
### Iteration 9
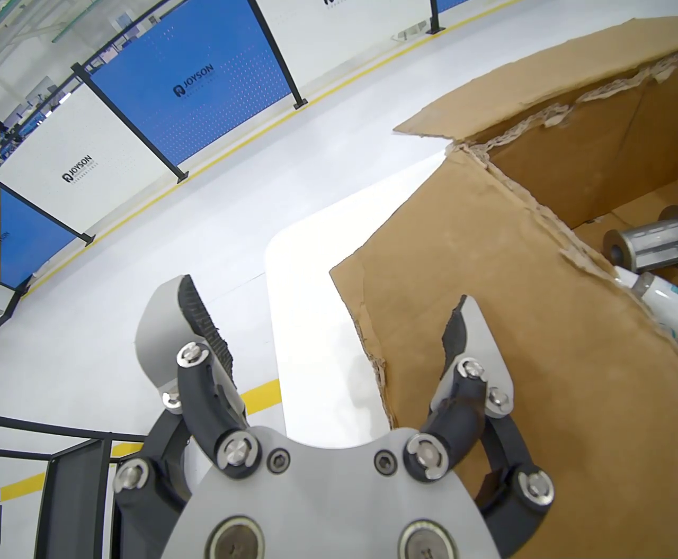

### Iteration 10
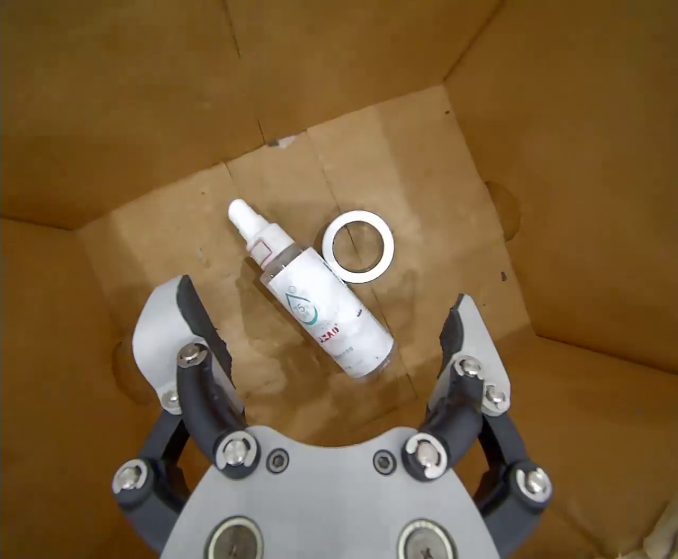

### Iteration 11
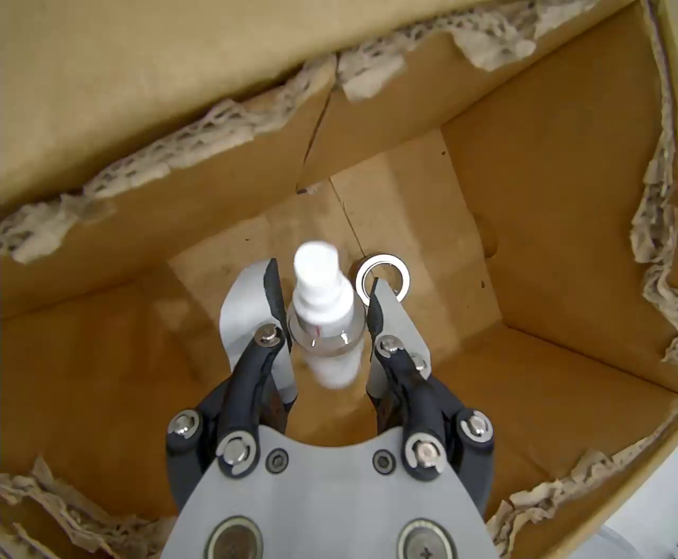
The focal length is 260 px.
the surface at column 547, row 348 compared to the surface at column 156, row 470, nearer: The surface at column 156, row 470
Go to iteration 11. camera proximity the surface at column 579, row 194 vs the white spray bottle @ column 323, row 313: The white spray bottle @ column 323, row 313
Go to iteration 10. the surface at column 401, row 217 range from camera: 0.188 m
